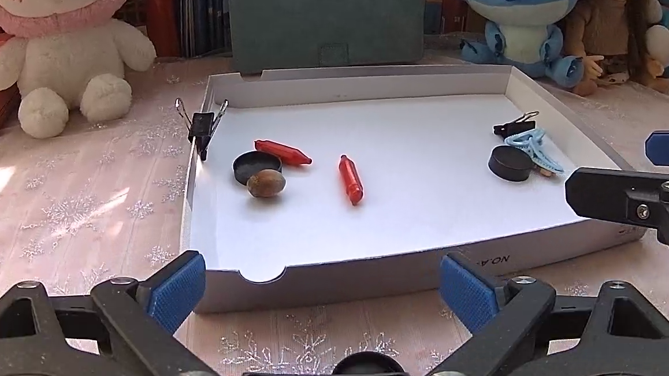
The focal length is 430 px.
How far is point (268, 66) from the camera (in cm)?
45.0
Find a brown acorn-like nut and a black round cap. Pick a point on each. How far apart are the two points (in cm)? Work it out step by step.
Brown acorn-like nut: at (265, 183), depth ≈ 26.7 cm
Black round cap: at (509, 162), depth ≈ 29.9 cm
Difference in the image plane ≈ 17.4 cm
Depth difference = 29.9 - 26.7 = 3.2 cm
Distance = sqrt(difference in the image plane^2 + depth difference^2) = sqrt(17.4^2 + 3.2^2) = 17.7 cm
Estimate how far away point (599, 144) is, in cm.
29.3
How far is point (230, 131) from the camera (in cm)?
34.4
